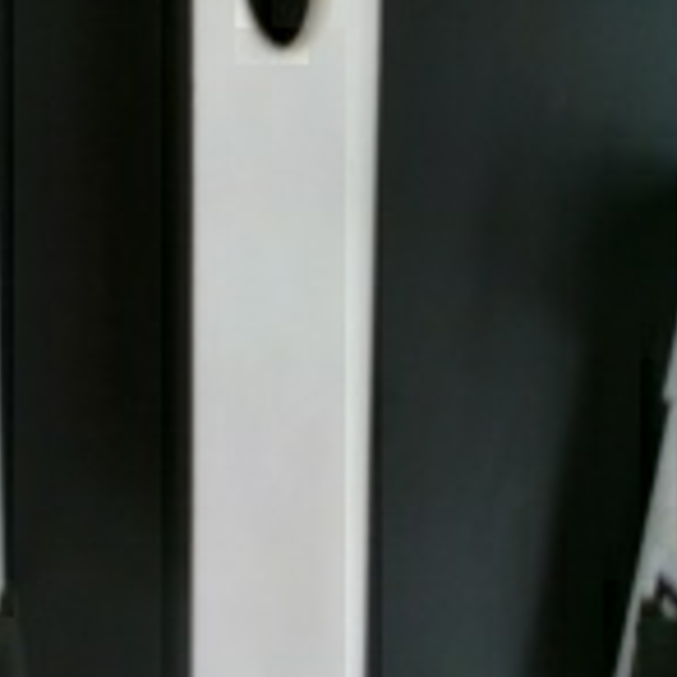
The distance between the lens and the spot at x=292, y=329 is 12.2 centimetres.
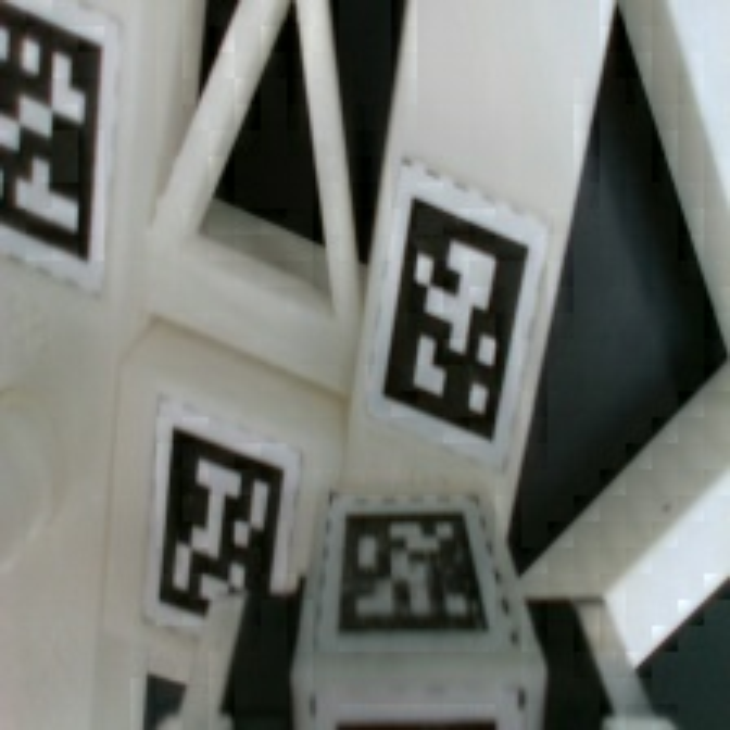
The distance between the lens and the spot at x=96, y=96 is 8.9 centimetres.
